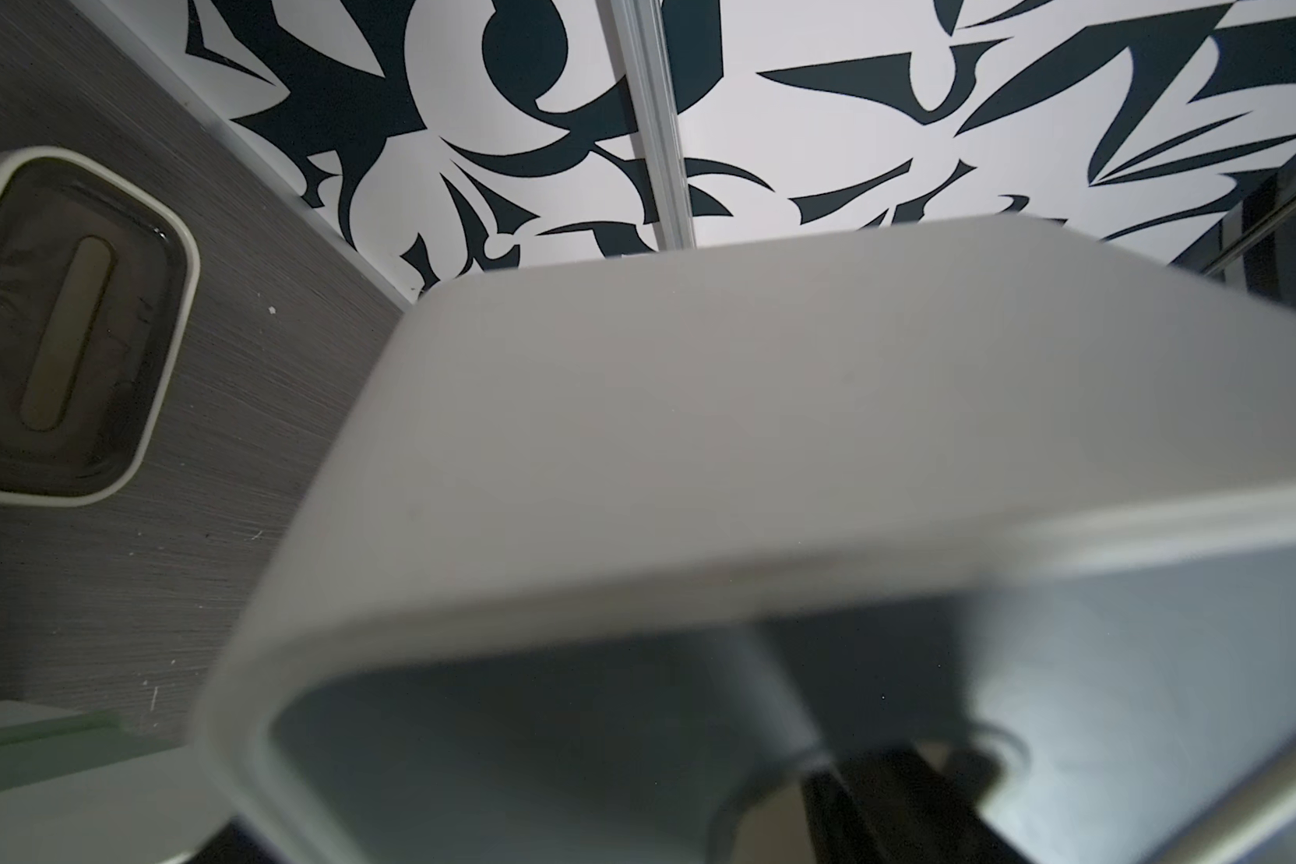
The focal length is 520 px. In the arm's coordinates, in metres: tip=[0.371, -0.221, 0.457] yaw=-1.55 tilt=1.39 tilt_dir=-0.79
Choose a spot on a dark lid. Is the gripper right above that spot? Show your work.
Dark lid: at (27, 327)
Spot straight below the gripper: left of the picture
Error right in the picture ≈ 0.092 m
Error up in the picture ≈ 0.137 m
Picture right, in the arm's axes = (cos(yaw), sin(yaw)) = (cos(-1.55), sin(-1.55)) = (0.021, -1.000)
Picture up, in the arm's axes = (-sin(yaw), cos(yaw)) = (1.000, 0.021)
Move = error right × picture right + error up × picture up = 0.092 × (0.021, -1.000) + 0.137 × (1.000, 0.021) = (0.139, -0.089) m
New position = tip + move = (0.371, -0.221) + (0.139, -0.089) = (0.510, -0.310) m
Length of the move = √(0.139² + (-0.089)²) = 0.165 m
Lined up (within 0.02 m)? 0.165 ≥ 0.02, so no
